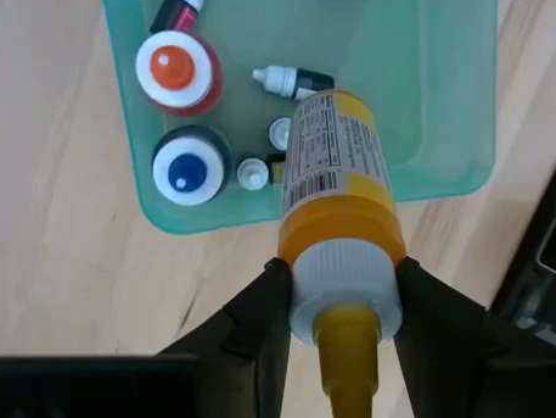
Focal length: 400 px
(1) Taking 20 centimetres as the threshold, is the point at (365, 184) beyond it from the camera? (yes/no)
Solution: No
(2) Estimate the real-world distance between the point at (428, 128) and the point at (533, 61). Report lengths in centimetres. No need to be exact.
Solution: 9 centimetres
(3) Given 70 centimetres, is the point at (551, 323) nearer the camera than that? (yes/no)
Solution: Yes
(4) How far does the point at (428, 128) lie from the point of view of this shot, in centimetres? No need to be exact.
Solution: 27 centimetres
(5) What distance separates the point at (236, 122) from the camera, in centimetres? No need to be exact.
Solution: 25 centimetres
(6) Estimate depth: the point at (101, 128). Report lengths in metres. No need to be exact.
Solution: 0.24 metres
